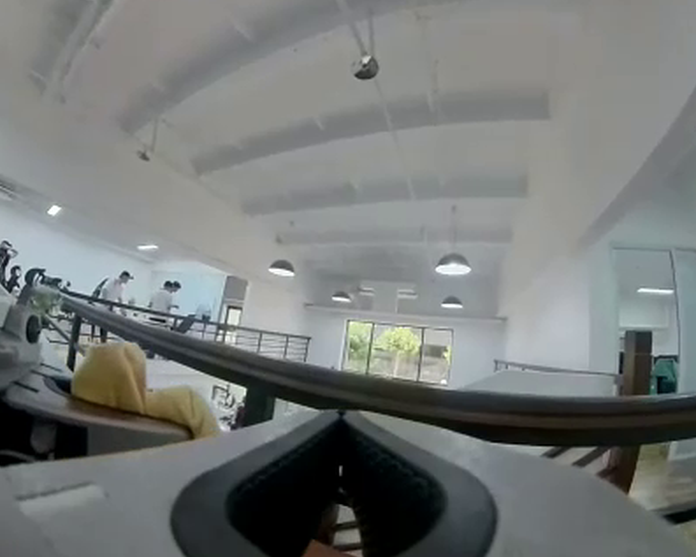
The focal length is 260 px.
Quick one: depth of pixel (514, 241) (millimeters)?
4658

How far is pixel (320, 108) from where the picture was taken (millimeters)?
2970

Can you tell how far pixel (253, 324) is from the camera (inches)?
209.8

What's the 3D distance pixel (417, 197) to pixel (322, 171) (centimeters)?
160.6

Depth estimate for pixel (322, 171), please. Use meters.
4.168

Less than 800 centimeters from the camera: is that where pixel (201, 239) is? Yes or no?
yes

